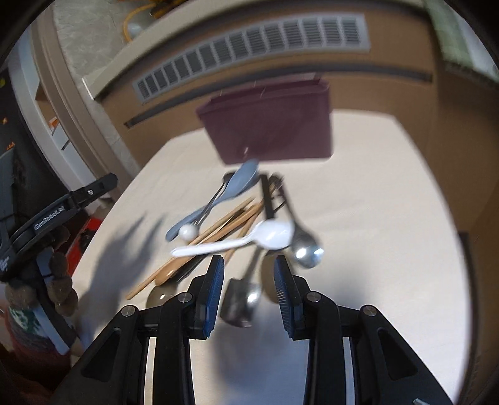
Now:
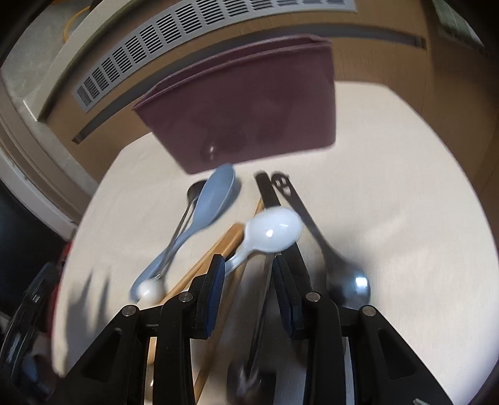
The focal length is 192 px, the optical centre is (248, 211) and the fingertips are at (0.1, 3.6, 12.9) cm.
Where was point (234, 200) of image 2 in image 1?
[254, 184]
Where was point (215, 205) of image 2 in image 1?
[240, 186]
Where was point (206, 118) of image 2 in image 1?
[243, 130]
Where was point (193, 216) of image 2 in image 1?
[225, 190]
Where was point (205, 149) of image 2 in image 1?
[240, 150]
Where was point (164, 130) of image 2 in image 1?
[214, 133]
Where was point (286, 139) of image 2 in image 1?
[294, 150]
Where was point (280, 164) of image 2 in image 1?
[287, 166]
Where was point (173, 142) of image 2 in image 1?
[218, 142]
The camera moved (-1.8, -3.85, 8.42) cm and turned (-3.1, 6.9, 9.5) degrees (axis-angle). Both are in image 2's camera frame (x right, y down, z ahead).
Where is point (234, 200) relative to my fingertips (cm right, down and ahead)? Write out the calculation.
Same point in image 1: (254, 184)
Lens distortion: small
Without the rotation = (254, 184) rotated by (3.1, -6.9, -9.5) degrees = (225, 174)
Parallax in y = 174 - 200 = -26 px
Pixels from centre = 174 - 211 = -37 px
Depth = (focal length * move down - pixels from centre * move ahead) / parallax = (192 * (-3.85) - (-37) * 8.42) / (-26) = (-739.2 - (-311.54)) / (-26) = -427.66 / (-26) = 16.4 cm
Right of the camera = (x - centre x) * depth / focal length = (234 - 248) * 16.4 / 192 = -1.2 cm
Down from the camera = (y - centre y) * depth / focal length = (200 - 211) * 16.4 / 192 = -0.9 cm
Offset = (right, down, depth) - fingertips = (-1.2, -0.9, 16.4) - (0.1, 3.6, 12.9) = (-1.3, -4.5, 3.5) cm
Is that point where the fingertips would close? no
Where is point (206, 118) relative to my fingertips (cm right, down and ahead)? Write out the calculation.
Same point in image 1: (243, 130)
Lens distortion: too large to triangulate
Depth ≈ 15.2 cm
Right of the camera ≈ -3.7 cm
Down from the camera ≈ -8.2 cm
Offset = (right, down, depth) - fingertips = (-3.7, -8.2, 15.2) - (0.1, 3.6, 12.9) = (-3.8, -11.8, 2.3) cm
Is that point where the fingertips would close? no
